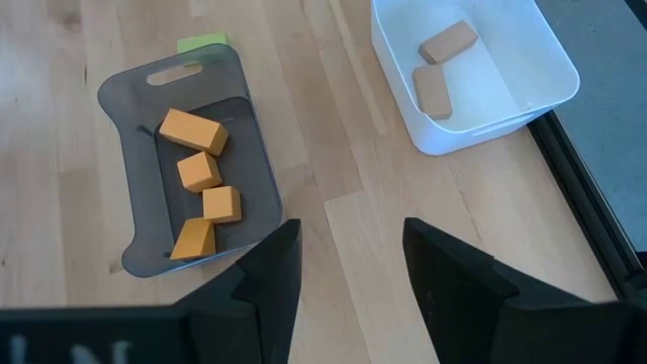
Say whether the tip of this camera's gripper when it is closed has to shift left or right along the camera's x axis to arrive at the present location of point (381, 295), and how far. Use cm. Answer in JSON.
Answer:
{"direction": "right", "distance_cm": 4.6}

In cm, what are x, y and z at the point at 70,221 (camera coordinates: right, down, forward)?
(-27.8, 4.3, 35.5)

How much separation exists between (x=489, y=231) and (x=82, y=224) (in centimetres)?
43.3

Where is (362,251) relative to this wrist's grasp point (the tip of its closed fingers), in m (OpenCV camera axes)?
(0.028, 0.051, 0.223)

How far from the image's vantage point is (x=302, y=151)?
0.365 meters

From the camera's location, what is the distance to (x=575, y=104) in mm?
1180

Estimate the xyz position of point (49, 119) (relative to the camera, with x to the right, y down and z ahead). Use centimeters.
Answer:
(-33.3, -7.6, 39.3)

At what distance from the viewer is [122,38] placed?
42.0 cm

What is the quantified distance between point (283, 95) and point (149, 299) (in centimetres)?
26.1

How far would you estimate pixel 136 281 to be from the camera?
0.332 metres

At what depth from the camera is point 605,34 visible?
1255 millimetres

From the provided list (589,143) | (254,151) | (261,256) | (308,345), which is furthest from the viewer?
(589,143)

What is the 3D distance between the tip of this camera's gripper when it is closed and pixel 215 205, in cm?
23.2

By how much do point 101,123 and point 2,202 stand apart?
0.447 ft

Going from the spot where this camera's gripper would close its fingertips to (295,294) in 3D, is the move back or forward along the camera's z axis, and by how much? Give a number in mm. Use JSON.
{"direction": "back", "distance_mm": 19}

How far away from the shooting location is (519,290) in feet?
0.203

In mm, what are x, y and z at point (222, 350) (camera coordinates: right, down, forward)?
(-14, 23, 44)

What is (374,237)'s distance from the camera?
33.6 cm

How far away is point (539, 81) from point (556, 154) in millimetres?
79

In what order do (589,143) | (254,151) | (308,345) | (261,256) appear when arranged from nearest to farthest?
1. (261,256)
2. (308,345)
3. (254,151)
4. (589,143)

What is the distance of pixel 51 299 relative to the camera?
33.3 centimetres

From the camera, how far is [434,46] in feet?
1.234

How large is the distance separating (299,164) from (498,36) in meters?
0.269

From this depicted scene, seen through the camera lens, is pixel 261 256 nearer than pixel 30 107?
Yes

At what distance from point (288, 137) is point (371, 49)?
0.150 metres

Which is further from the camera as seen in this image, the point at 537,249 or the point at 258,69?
the point at 258,69

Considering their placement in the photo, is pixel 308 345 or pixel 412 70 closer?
pixel 308 345
